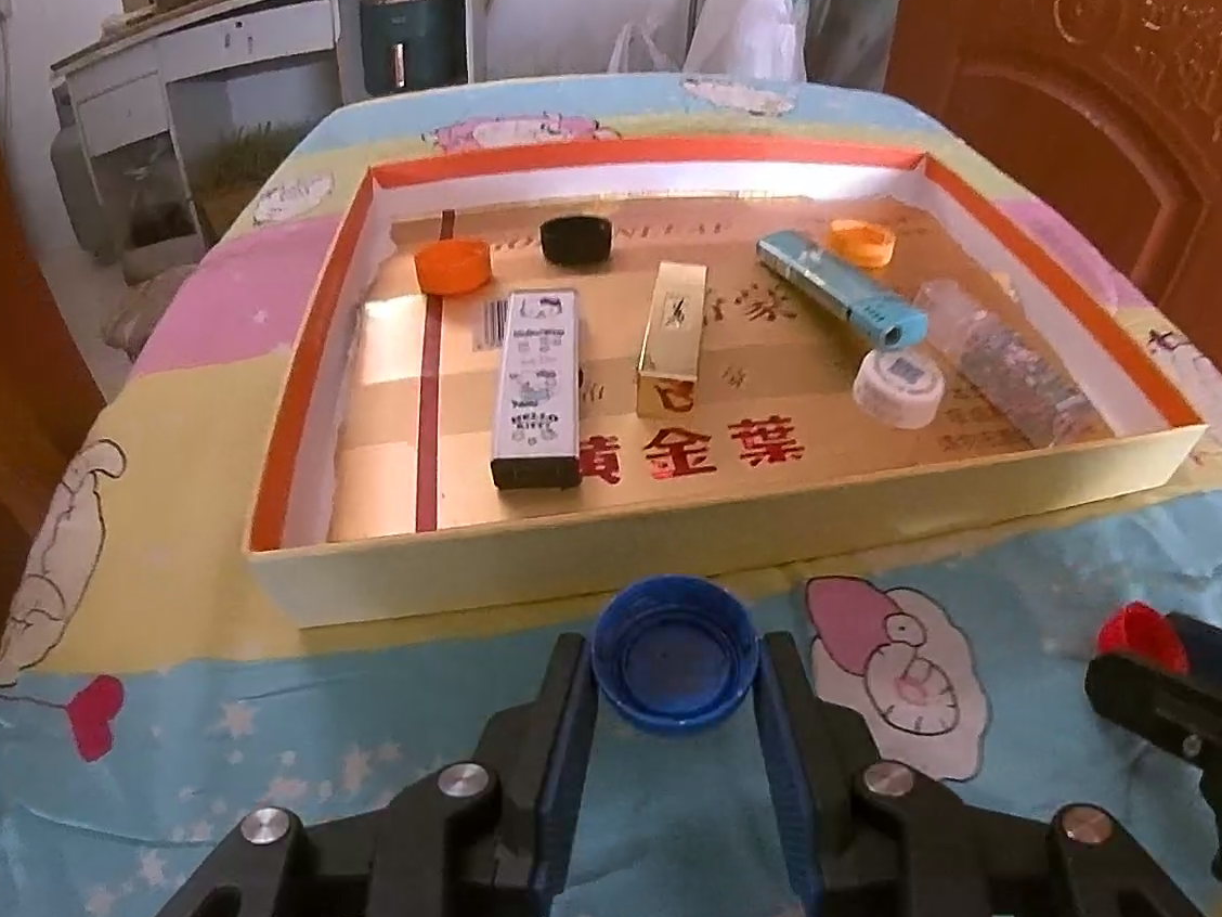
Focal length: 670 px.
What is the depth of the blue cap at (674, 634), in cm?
12.8
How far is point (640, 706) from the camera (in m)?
0.115
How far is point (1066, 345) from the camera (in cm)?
25.1
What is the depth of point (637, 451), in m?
0.198
